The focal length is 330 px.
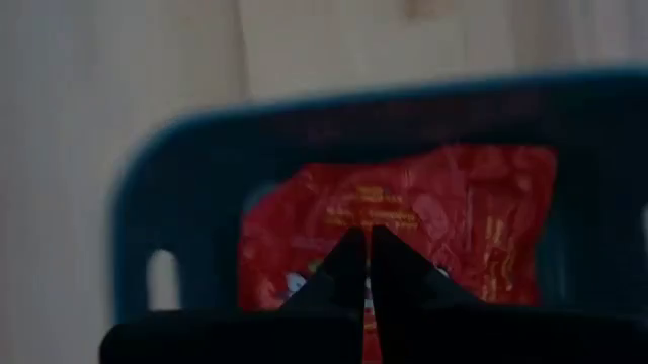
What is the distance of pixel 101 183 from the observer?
5.81 inches

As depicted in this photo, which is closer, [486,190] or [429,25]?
[486,190]

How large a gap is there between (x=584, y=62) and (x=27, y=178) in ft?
0.829

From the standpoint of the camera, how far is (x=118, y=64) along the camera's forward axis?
0.150m

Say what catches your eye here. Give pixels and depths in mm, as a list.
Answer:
- red candy (399,218): 124 mm

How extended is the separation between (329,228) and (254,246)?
3.1 centimetres

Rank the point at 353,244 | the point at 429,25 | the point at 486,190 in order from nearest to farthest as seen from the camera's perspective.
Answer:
the point at 353,244 → the point at 486,190 → the point at 429,25

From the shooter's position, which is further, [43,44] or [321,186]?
[43,44]

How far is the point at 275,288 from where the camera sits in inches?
5.02

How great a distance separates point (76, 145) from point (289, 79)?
10.2cm

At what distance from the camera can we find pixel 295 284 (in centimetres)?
12.7

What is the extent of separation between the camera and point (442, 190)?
4.87 inches

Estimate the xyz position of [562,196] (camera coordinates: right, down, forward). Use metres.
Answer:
(0.094, 0.005, 0.131)

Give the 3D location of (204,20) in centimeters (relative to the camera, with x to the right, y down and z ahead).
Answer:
(-5.6, -7.4, 14.9)

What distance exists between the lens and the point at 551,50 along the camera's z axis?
14.1 centimetres

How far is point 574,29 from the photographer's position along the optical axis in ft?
0.464

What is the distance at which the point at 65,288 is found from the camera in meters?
0.146
